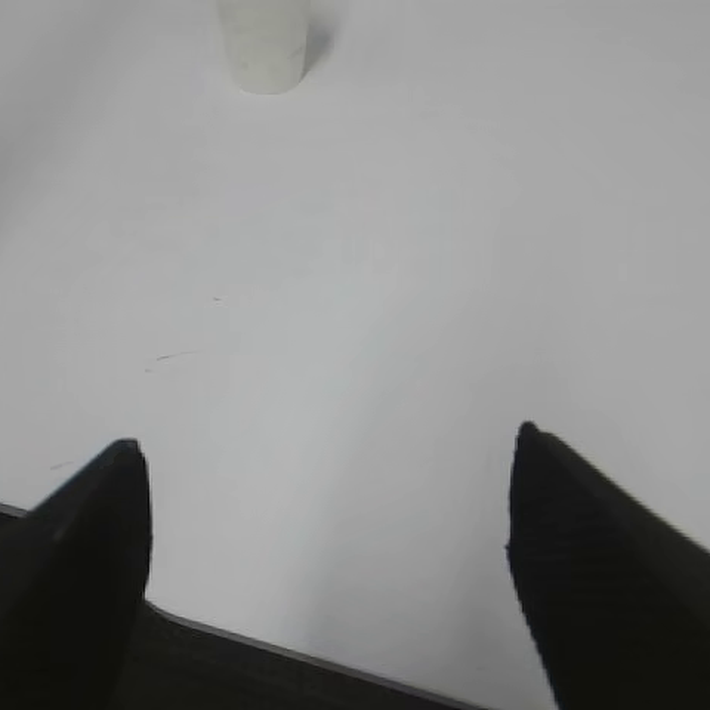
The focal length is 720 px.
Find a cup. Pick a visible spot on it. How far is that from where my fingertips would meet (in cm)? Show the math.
Where the fingertips would meet: at (330, 480), depth ≈ 12.1 cm
Cup: at (264, 42), depth ≈ 47.9 cm
Forward = object depth − fingertip depth = 47.9 − 12.1 = 35.8 cm
Right of the fingertips ≈ -4.7 cm
Down from the fingertips ≈ -21.3 cm
Straight-line distance = √(forward² + right² + down²) = √(35.8² + (-4.7)² + (-21.3)²) = 41.9 cm
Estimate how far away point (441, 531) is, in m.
0.337
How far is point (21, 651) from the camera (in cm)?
7.4
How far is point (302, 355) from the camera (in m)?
0.390
